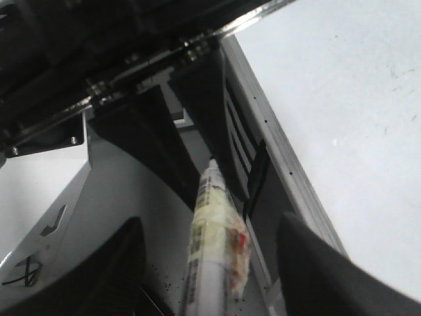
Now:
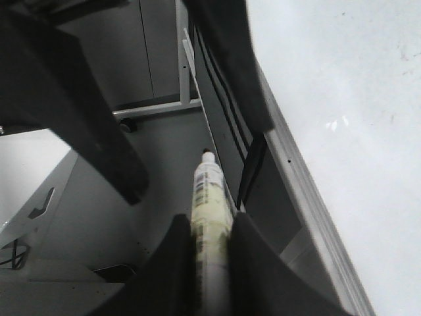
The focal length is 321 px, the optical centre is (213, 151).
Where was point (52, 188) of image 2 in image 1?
[64, 205]
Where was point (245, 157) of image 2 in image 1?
[248, 171]
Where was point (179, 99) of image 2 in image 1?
[182, 117]
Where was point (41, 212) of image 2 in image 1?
[53, 229]
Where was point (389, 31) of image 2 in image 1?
[379, 52]
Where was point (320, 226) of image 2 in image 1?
[322, 234]
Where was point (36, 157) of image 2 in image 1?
[49, 176]
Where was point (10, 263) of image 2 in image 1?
[23, 280]
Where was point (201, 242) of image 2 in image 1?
moved
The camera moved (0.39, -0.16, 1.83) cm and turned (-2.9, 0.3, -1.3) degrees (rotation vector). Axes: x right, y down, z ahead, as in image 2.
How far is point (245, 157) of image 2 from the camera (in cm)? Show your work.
Match in image 1: (248, 171)
Lens distortion: small
Without the rotation = (248, 171) rotated by (2.9, -0.3, 1.3) degrees = (246, 155)
Parallax in y = 155 - 157 = -2 px, too small to triangulate
Estimated depth: about 51.5 cm
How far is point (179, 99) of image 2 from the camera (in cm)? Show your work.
Match in image 1: (182, 117)
Lens distortion: small
Without the rotation = (182, 117) rotated by (2.9, -0.3, 1.3) degrees = (181, 100)
Parallax in x = 181 - 179 = 2 px, too small to triangulate
Estimated depth: about 145.3 cm
